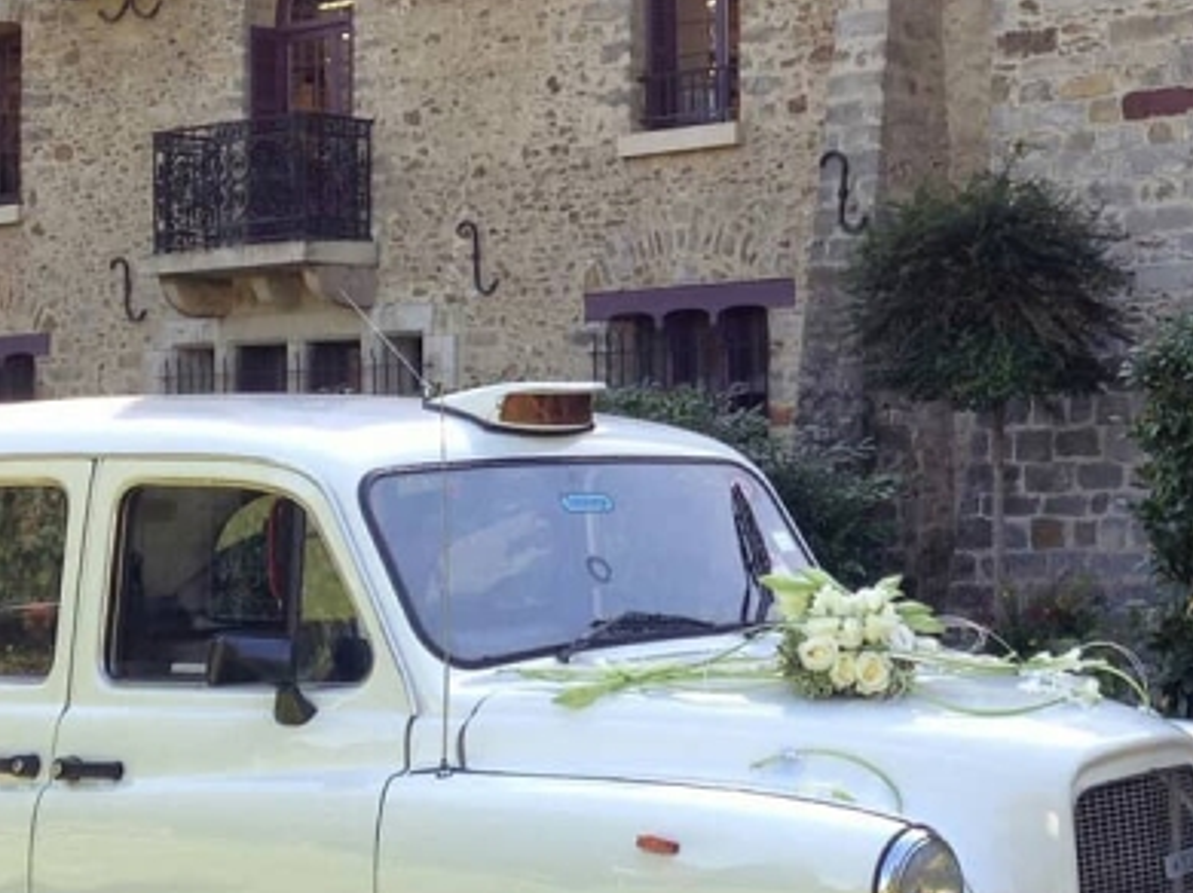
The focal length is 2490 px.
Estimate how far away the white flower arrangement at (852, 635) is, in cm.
534.8
